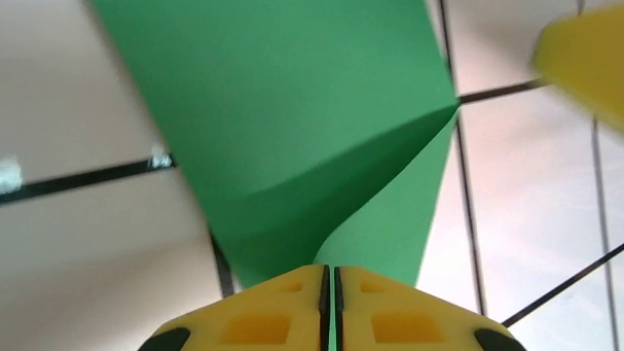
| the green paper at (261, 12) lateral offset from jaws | Left: 2.1 centimeters. |
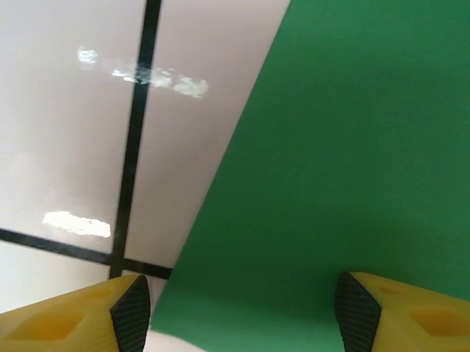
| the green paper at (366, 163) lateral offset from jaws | Right: 3.1 centimeters. |
